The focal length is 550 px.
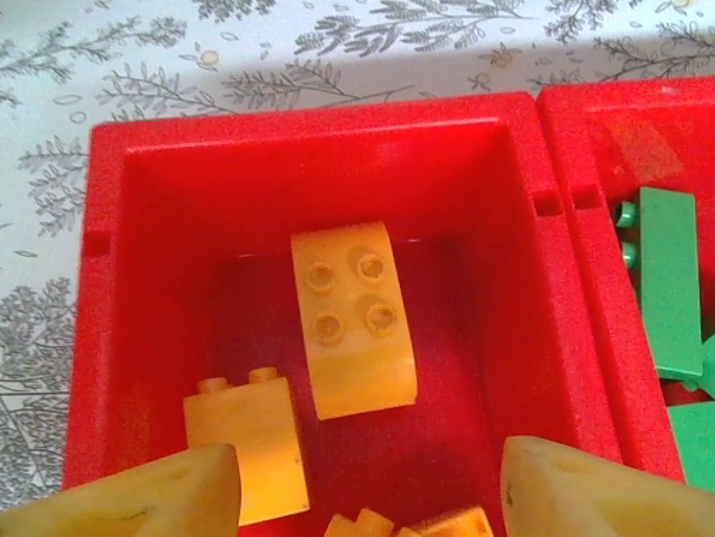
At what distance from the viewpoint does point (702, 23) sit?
0.840 feet

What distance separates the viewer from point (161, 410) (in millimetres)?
149

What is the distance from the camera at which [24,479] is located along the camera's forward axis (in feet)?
0.620

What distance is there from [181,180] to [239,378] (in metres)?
0.076

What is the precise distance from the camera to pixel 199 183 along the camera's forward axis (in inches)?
6.21

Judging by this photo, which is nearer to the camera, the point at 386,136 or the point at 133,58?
the point at 386,136

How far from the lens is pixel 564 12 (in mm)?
258

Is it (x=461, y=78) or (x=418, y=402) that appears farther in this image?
(x=461, y=78)

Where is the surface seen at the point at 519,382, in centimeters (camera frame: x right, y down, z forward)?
(4.6, 3.2, 15.5)

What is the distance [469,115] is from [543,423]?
82 mm

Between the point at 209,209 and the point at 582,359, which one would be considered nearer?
the point at 582,359

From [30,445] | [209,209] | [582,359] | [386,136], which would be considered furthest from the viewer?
[30,445]

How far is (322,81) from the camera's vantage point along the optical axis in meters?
0.245

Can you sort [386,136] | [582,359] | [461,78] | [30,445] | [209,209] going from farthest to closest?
[461,78] > [30,445] > [209,209] > [386,136] > [582,359]

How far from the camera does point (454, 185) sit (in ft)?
0.567

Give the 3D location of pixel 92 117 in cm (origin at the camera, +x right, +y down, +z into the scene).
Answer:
(-11.5, -6.6, 23.9)

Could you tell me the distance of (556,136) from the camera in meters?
0.143

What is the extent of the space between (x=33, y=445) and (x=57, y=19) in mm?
193

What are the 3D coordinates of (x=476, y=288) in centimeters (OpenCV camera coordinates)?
(4.1, 0.7, 18.8)

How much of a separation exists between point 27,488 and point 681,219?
0.792ft

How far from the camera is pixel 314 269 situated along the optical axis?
6.69 inches

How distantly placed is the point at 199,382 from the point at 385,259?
0.070 m

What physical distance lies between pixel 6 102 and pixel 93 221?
0.153m
